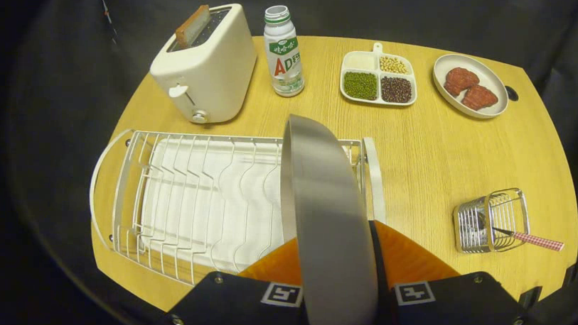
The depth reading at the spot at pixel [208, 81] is 314 mm.
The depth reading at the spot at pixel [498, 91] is 354 mm.
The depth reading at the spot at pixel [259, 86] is 456 mm.
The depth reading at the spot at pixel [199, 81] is 306 mm.
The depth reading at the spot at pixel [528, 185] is 277 mm.
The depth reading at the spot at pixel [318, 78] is 449 mm.
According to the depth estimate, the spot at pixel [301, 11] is 515 mm from the camera.
